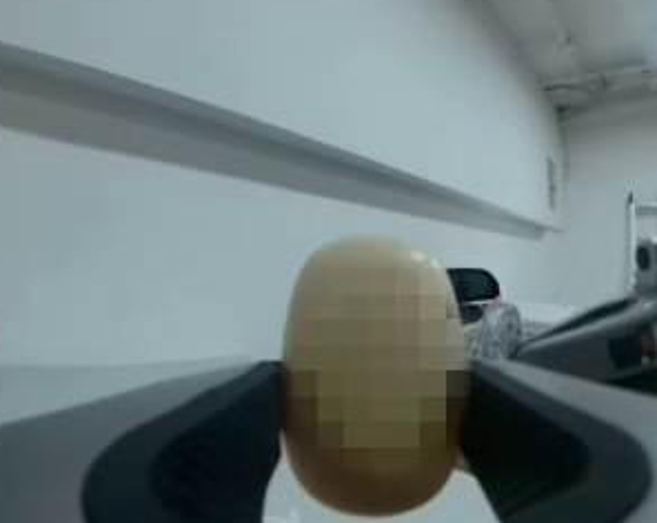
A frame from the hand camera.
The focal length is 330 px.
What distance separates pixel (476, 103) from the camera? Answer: 180.5 cm
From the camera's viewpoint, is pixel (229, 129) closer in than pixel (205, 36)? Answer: nope
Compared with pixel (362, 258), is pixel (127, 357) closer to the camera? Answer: nope
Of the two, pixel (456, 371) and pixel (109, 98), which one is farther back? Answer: pixel (109, 98)
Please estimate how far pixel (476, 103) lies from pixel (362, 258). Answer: 216.7 cm
